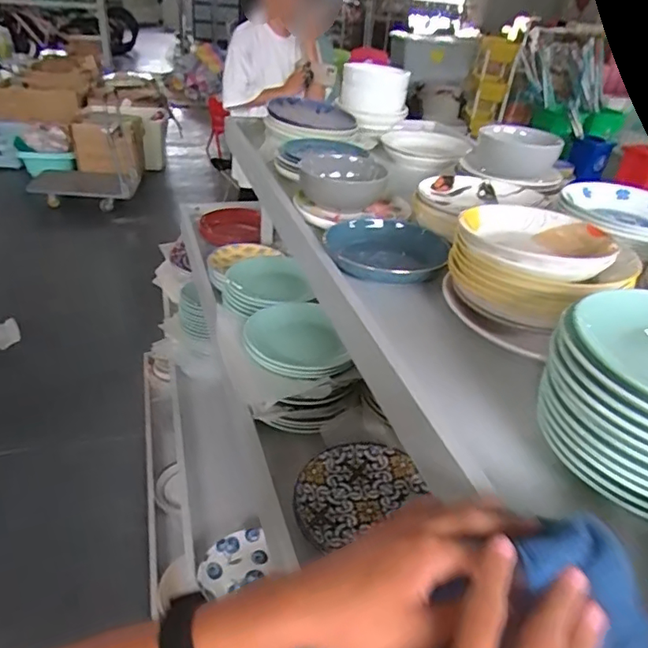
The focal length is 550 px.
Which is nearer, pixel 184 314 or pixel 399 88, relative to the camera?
pixel 399 88

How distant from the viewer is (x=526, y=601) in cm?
31.6

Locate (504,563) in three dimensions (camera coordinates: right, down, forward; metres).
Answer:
(0.107, 0.142, 0.324)

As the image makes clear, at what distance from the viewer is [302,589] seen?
0.33 metres

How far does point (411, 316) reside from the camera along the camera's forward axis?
74.6cm

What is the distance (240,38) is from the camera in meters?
2.23

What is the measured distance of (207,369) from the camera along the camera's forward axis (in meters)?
1.54

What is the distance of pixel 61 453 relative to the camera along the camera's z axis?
85.34 inches

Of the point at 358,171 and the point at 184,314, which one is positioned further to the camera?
the point at 184,314

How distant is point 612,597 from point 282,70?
228.3cm

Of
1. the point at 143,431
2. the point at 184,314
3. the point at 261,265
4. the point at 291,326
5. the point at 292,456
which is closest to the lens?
the point at 292,456

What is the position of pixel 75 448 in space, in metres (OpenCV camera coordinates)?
(-0.990, 0.494, 2.181)

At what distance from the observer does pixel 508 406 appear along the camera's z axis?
0.72 meters

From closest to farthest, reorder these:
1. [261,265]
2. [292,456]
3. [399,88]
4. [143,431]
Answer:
1. [292,456]
2. [261,265]
3. [399,88]
4. [143,431]

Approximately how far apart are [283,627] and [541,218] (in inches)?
23.53

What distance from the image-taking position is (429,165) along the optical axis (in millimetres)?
1252

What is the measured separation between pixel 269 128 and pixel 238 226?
38.6cm

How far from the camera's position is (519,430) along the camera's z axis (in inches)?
28.02

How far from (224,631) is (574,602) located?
20.3 centimetres

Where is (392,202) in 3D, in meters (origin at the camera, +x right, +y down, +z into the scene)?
(0.125, -0.220, 0.996)

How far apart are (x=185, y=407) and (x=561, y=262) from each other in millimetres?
1259

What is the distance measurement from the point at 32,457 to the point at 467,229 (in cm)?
208.3

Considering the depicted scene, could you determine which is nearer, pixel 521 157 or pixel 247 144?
pixel 521 157
